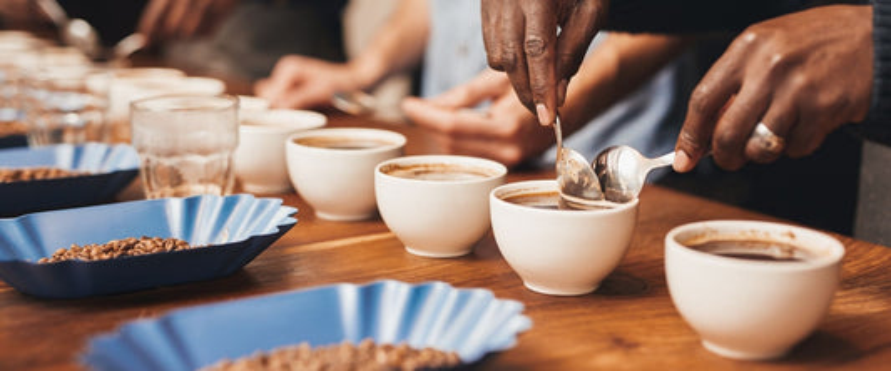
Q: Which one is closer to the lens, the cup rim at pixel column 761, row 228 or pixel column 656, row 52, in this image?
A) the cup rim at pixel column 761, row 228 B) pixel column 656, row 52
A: A
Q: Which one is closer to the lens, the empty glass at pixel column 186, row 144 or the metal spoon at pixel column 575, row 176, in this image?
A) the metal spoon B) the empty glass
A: A
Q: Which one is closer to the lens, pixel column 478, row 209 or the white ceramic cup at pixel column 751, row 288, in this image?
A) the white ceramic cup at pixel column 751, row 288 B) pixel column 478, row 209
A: A
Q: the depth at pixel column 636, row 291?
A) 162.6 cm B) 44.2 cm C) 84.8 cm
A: C
